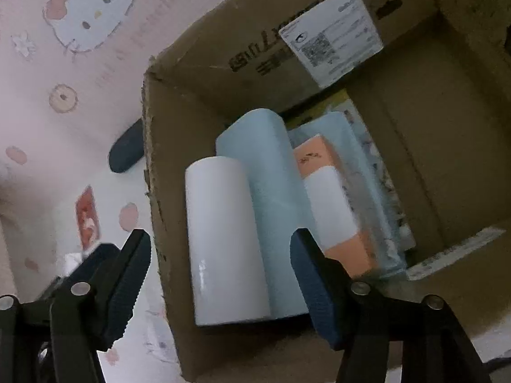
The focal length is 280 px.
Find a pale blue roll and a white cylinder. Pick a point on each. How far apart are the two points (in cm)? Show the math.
Pale blue roll: at (258, 140), depth ≈ 20.4 cm
White cylinder: at (225, 260), depth ≈ 14.3 cm
Gap across the image ≈ 7.4 cm
Depth gap = 20.4 - 14.3 = 6.1 cm
Straight-line distance = sqrt(gap across the image^2 + depth gap^2) = sqrt(7.4^2 + 6.1^2) = 9.6 cm
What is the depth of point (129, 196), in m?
0.51
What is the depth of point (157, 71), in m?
0.23
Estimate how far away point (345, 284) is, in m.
0.08
